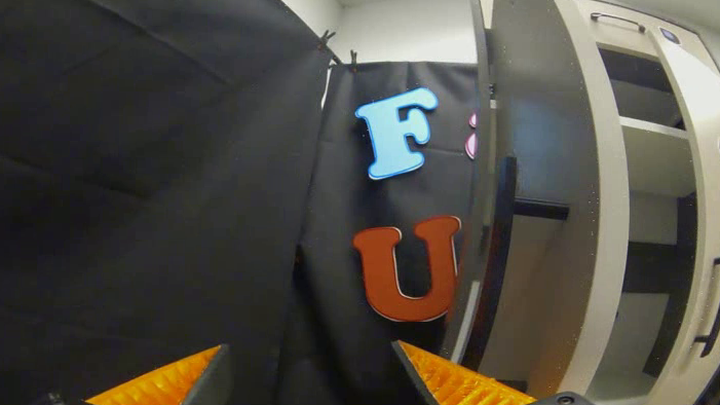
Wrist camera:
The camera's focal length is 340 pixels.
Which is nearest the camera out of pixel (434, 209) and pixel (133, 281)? Pixel (133, 281) is closer.
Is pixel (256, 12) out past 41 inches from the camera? No
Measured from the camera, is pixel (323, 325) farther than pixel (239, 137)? Yes
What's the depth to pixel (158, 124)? It's roughly 22.9 inches from the lens.
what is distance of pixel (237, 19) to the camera Depth: 27.9 inches.
